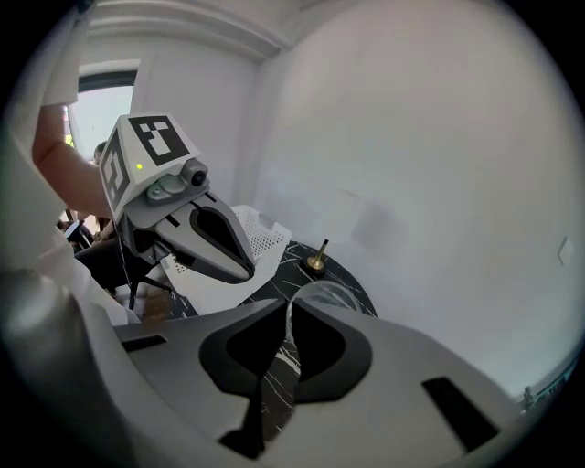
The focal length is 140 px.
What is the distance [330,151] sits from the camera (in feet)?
2.079

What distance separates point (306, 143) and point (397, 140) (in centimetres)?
47.6

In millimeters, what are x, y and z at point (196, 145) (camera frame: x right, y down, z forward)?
(-878, -792, 992)

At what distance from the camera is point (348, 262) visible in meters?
0.676

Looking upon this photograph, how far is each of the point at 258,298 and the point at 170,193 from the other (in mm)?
448

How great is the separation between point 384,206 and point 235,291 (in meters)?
0.644

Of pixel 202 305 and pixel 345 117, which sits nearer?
pixel 202 305

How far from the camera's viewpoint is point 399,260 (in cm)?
49.8

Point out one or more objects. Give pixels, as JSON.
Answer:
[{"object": "clear glass cup", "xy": [337, 294]}]

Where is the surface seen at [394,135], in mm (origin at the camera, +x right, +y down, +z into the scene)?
(414, -395, 419)

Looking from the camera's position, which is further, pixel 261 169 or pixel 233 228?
pixel 261 169

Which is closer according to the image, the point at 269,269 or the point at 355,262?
the point at 269,269

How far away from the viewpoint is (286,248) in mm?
727

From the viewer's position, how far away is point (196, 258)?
0.104 meters

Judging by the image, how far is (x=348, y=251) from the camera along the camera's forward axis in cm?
66.8

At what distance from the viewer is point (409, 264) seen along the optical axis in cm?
46.7

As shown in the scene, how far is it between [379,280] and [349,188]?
0.455 meters

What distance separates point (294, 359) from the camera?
1.026ft
